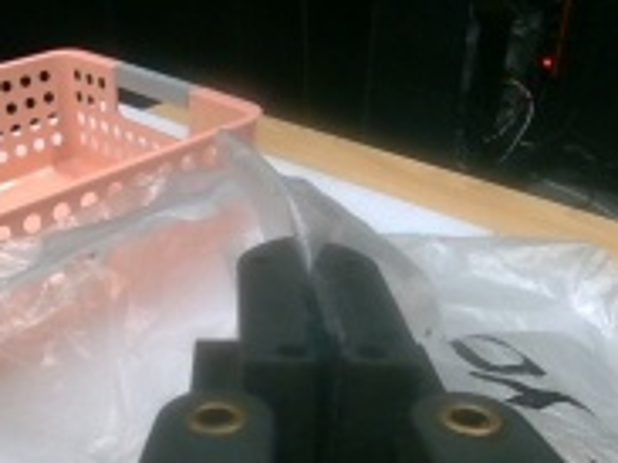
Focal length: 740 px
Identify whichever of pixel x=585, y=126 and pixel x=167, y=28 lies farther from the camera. Pixel x=585, y=126
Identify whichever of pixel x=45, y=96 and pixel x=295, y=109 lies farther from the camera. Pixel x=295, y=109
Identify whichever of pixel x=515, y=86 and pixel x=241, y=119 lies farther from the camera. Pixel x=515, y=86
